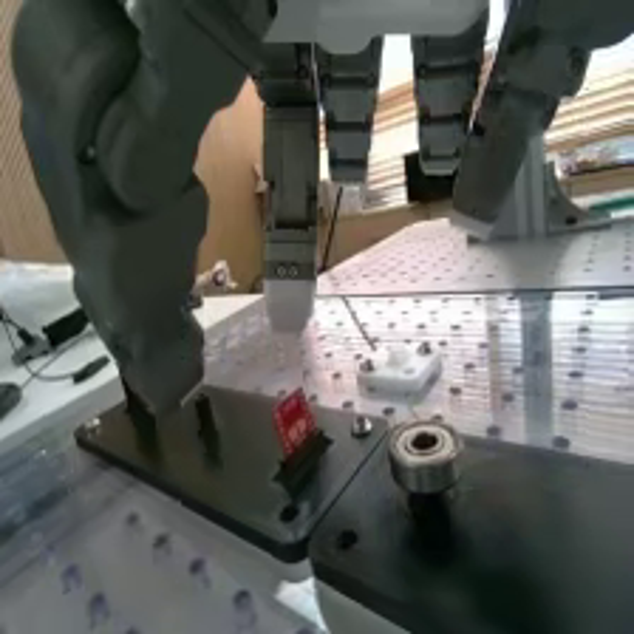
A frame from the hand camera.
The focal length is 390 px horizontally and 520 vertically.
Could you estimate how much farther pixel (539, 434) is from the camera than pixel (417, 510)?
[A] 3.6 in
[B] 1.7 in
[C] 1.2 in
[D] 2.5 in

C

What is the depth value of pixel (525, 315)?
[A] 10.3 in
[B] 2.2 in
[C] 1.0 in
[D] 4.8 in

A

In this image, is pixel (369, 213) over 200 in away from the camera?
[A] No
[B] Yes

A

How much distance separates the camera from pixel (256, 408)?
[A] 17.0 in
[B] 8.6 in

B

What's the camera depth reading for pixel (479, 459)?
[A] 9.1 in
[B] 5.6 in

B

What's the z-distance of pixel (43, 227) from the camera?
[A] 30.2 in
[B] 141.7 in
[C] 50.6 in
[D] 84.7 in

D

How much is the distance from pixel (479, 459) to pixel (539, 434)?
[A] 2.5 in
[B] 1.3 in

B

